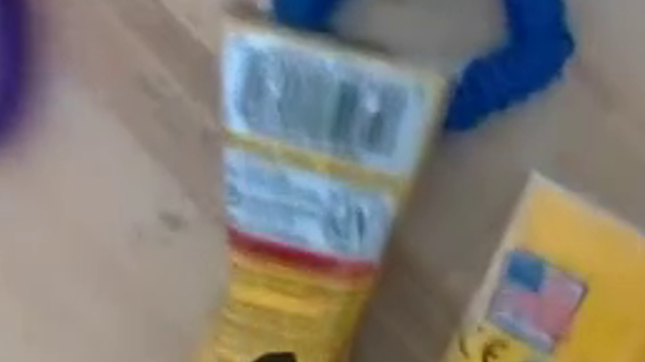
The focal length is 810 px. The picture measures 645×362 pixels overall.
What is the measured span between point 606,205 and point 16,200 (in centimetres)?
12.0

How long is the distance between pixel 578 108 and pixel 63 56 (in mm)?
100

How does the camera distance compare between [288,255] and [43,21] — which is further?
[43,21]

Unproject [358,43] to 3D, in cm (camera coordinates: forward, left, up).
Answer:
(15.0, -0.7, 2.5)

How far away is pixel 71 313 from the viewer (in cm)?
17.7

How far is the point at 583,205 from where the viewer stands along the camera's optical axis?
0.124 m

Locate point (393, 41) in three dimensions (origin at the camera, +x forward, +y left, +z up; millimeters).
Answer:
(148, -13, 25)

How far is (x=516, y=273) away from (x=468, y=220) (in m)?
0.025

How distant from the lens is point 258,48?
0.418 ft

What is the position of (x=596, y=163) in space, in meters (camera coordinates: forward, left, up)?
(0.143, -0.050, 0.003)

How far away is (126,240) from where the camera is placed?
0.561ft

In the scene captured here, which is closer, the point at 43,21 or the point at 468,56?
the point at 468,56

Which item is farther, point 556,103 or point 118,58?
point 118,58

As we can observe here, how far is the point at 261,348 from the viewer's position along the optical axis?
14.3 cm

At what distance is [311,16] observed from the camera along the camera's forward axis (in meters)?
0.145

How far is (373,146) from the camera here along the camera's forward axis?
0.418 ft

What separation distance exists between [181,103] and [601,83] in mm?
80

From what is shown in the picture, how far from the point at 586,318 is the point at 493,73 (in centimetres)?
4.4

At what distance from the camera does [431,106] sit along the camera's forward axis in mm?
125

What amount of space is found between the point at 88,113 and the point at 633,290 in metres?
0.110

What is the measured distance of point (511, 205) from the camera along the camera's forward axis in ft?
0.487
